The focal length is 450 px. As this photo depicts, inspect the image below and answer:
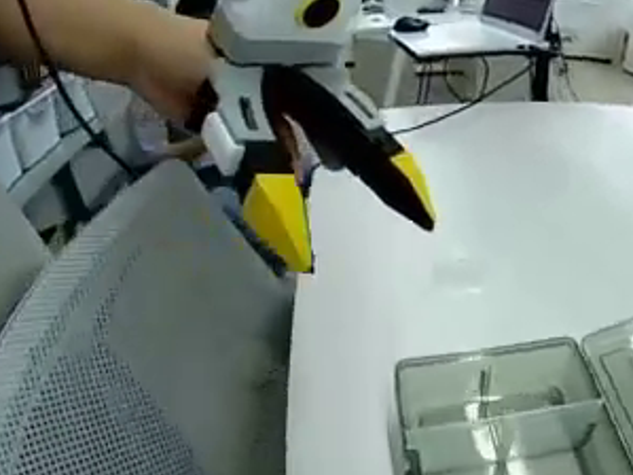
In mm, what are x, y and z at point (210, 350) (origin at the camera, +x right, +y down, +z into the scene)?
(-79, 77, 312)

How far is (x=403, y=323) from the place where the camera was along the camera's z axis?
34.8 centimetres

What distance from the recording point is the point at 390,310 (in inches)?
14.31

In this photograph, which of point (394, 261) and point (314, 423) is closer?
point (314, 423)

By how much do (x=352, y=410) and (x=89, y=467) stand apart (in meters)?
0.181

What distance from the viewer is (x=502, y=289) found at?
14.01 inches

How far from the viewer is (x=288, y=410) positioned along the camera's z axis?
0.302 meters

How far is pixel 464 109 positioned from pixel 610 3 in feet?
14.187

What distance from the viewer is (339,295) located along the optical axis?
392mm

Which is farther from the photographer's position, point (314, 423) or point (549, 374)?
point (314, 423)

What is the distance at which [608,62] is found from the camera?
3.781 metres

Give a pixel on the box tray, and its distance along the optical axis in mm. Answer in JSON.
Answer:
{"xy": [509, 471], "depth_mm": 220}

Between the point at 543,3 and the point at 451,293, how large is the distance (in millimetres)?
704

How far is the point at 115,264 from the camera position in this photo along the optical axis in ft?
0.903

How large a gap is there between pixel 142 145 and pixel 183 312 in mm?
1041

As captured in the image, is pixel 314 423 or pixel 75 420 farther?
pixel 314 423

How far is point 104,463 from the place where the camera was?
209mm

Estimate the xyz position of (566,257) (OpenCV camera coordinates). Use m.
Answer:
(0.233, 0.013, 0.374)
